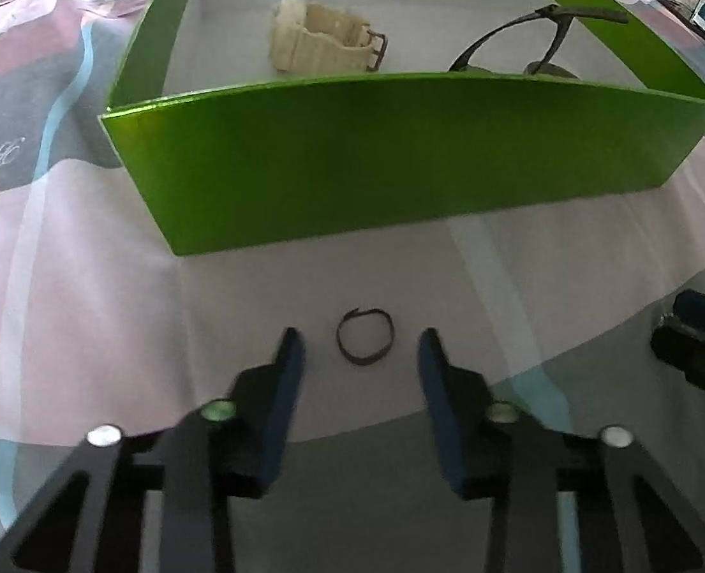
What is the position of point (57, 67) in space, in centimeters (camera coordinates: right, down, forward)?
(-22.5, -15.4, 19.7)

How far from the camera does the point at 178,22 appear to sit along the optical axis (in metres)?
0.153

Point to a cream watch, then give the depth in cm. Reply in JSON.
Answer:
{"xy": [324, 38], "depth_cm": 16.3}

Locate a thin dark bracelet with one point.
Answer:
[365, 338]

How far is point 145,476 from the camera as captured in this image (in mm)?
68

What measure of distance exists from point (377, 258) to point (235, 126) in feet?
0.252

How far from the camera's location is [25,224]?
14.2cm

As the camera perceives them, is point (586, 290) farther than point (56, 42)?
No

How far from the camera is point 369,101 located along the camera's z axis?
9.5 centimetres

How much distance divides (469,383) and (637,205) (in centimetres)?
17.1

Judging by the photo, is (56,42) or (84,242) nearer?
(84,242)

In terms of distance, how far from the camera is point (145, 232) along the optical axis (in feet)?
0.475

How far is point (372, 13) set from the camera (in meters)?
0.233

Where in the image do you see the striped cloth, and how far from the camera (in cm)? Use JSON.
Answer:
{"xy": [40, 344], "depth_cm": 12.1}

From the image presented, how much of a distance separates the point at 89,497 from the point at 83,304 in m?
0.102

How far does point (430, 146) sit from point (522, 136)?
0.116 ft

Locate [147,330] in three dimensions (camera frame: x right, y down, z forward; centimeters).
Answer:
(-7.4, 1.8, 12.8)

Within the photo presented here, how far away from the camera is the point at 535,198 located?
161 millimetres

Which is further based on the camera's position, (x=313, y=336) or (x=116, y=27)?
(x=116, y=27)

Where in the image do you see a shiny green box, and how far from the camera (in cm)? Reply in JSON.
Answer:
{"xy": [397, 166], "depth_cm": 12.2}

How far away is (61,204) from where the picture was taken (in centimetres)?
14.7
